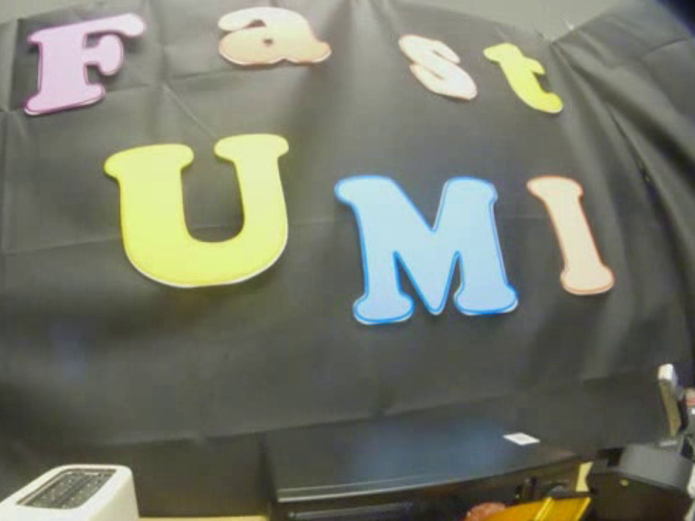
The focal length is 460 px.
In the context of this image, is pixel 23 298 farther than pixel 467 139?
No

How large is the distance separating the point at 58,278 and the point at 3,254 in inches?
5.47

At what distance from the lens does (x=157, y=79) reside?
0.924m

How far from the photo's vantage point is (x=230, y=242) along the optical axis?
796 millimetres

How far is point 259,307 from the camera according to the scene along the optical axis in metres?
0.785

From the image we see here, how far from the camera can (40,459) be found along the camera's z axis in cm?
58.4

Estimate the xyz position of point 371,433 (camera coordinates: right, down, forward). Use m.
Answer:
(0.046, 0.261, 0.587)

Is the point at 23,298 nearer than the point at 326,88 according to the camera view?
Yes

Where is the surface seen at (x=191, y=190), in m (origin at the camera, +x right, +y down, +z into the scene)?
(-0.286, -0.159, 0.828)

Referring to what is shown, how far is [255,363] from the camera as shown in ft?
2.478

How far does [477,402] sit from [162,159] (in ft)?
2.697

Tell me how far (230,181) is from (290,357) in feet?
1.298

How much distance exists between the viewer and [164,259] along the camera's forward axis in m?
0.753

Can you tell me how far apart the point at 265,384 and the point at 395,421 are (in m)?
0.246

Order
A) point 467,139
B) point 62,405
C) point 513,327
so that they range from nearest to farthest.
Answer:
point 62,405 → point 513,327 → point 467,139

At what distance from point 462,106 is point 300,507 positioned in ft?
3.569

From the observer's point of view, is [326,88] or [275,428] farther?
[326,88]

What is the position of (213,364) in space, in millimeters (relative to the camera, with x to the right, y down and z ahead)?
(-229, 203, 733)

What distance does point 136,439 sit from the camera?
2.147 ft

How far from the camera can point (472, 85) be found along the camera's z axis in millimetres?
1160

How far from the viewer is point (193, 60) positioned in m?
0.972

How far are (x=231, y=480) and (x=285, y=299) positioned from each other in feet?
1.249

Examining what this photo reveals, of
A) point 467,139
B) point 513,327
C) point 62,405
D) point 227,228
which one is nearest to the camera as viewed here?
point 62,405
